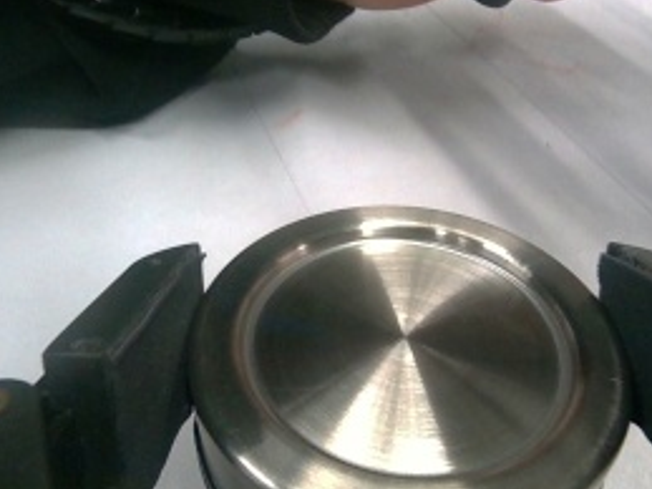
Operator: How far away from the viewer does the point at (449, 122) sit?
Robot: Maybe 19.2 centimetres.
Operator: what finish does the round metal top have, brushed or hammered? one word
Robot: Brushed
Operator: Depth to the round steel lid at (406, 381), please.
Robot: The depth is 7.5 centimetres.
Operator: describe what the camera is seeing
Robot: A round, shiny metal object sits between two dark gripper fingers over a pale surface. Dark fabric and a bit of skin show along the top edge, and soft shadows fall across the surface.
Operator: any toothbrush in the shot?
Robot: No, none in view.
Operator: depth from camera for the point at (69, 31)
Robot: Looks like 18.3 centimetres.
